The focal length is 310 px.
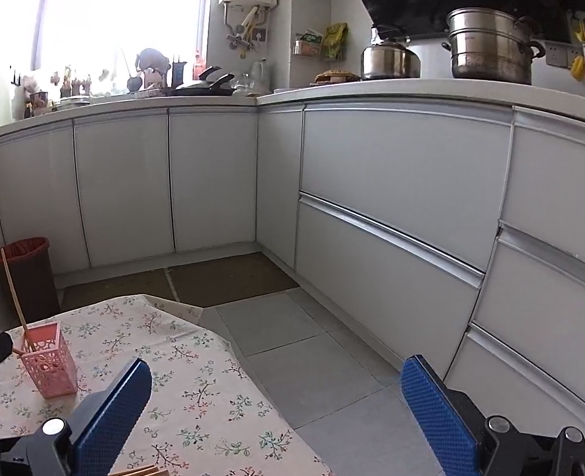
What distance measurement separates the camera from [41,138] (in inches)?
34.67

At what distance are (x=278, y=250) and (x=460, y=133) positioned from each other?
93.4 centimetres

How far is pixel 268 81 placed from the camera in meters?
1.697

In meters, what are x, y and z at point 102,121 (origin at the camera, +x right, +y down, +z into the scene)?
(-0.738, -0.489, 1.004)

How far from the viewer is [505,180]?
1.487 ft

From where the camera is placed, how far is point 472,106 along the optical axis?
0.495 m

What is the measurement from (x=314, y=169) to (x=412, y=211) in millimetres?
424

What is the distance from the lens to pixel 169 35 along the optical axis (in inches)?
60.06

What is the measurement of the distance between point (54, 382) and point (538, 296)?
0.832m

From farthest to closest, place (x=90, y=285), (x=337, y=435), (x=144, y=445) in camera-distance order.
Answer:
(x=90, y=285), (x=337, y=435), (x=144, y=445)

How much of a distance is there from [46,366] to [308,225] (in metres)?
0.915

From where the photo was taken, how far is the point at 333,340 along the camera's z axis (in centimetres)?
96.4

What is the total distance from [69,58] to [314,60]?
145.4 cm

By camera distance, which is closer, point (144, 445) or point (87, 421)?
point (87, 421)

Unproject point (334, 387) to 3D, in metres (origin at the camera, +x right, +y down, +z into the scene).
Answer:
(0.118, 0.402, 0.767)

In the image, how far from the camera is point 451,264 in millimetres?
604

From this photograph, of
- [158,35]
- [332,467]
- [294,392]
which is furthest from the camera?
[158,35]

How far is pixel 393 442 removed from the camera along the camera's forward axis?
588 millimetres

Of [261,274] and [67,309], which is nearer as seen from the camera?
[67,309]

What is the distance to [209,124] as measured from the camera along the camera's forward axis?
4.064ft

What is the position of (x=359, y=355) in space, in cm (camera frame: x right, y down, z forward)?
(21.1, 35.9, 89.6)

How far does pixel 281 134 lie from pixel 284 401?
3.104 ft

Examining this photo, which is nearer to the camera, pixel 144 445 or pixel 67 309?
pixel 144 445
